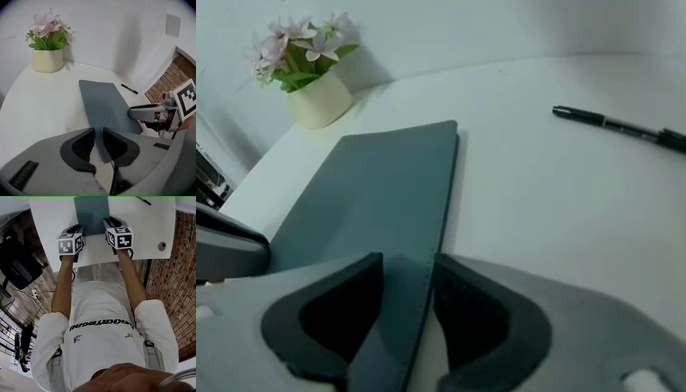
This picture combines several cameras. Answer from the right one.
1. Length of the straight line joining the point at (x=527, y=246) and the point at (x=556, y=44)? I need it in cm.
33.8 centimeters
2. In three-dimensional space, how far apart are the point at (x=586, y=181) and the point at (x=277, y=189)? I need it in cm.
34.4 centimeters
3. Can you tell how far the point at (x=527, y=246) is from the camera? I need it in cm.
12.5 centimeters
